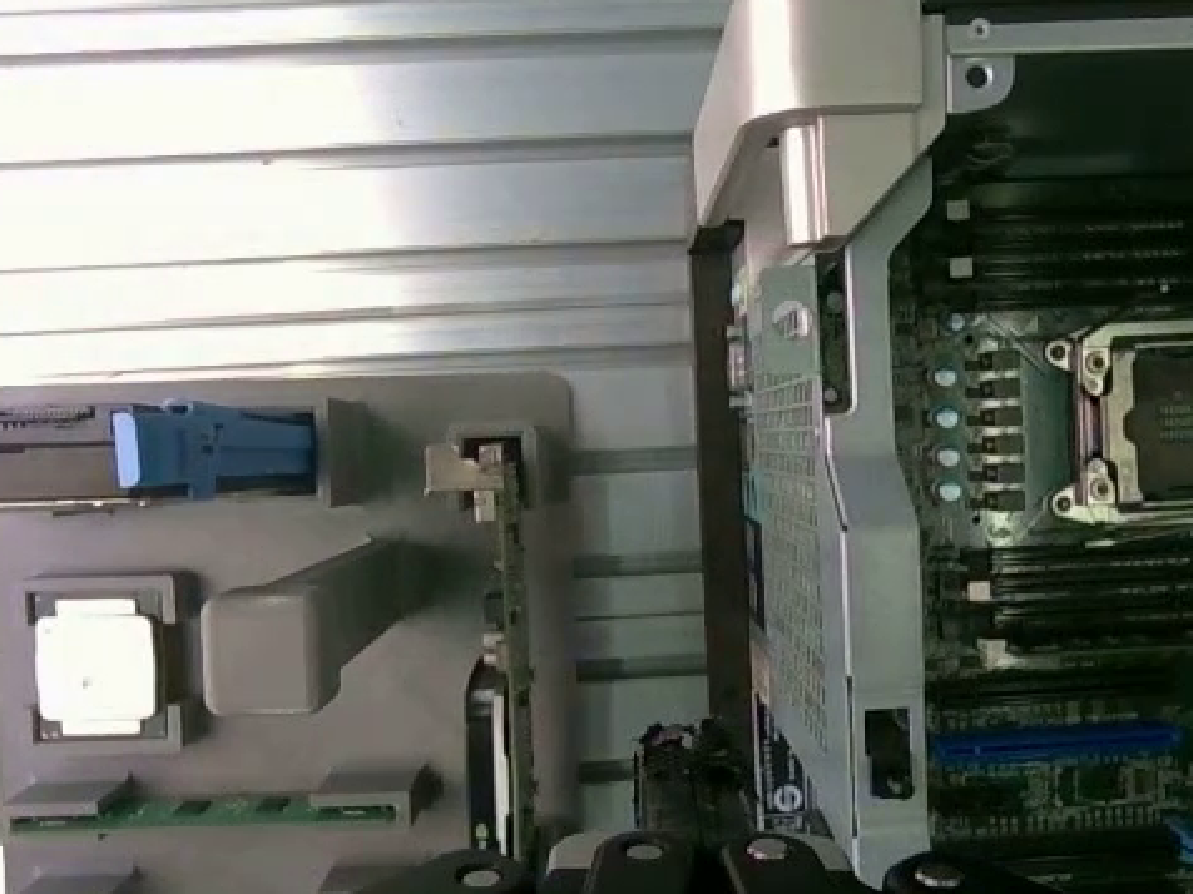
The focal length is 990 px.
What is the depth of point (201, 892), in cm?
37.3
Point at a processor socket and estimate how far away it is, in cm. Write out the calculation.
Location: (1186, 434)
Endpoints: (1181, 321), (1184, 522)
Size in the image = √((1184 − 1181)² + (522 − 321)²) = 201 px
Actual size ≈ 7.4 cm
Depth = focal length × actual size / size in the image = 990 × 7.4 / 201 = 36.4 cm
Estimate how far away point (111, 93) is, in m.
0.37
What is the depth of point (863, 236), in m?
0.22
